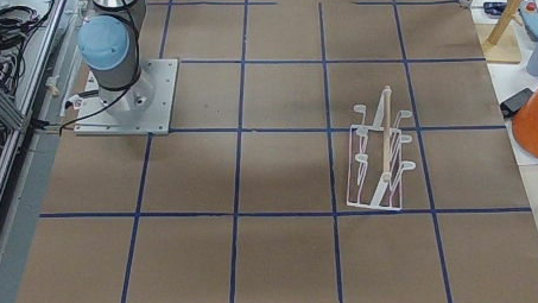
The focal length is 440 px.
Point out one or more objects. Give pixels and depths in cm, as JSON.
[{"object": "black power adapter", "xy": [508, 107], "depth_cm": 125.4}, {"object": "white wire cup rack", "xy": [375, 166], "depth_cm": 111.8}, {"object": "wooden mug tree stand", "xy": [502, 44], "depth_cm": 140.6}]
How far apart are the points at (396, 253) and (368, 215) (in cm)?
10.8
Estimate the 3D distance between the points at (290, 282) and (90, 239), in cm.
47.8
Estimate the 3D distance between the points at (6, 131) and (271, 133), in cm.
142.0
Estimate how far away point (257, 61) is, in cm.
130.0
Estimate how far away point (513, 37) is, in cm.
143.1
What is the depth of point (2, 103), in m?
1.853
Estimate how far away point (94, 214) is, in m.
1.058
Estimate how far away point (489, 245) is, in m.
1.017
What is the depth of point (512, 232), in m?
1.032
